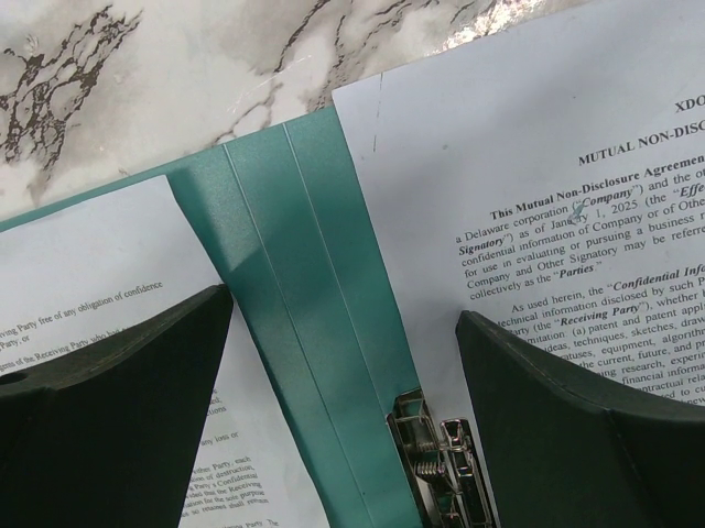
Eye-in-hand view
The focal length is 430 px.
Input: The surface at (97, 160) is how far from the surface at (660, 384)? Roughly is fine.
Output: 21 cm
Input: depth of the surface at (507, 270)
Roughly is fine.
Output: 14 cm
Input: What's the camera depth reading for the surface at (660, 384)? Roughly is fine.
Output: 15 cm
